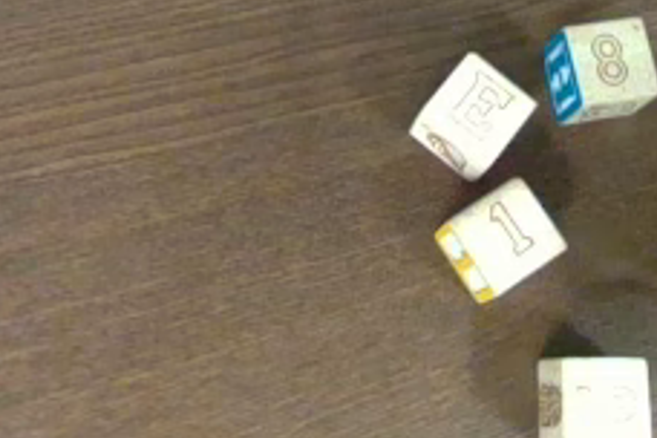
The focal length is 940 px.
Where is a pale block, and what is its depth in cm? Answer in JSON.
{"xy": [468, 122], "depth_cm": 32.4}
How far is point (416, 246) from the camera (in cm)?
34.2
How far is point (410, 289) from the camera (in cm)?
33.8
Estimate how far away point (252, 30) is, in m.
0.354
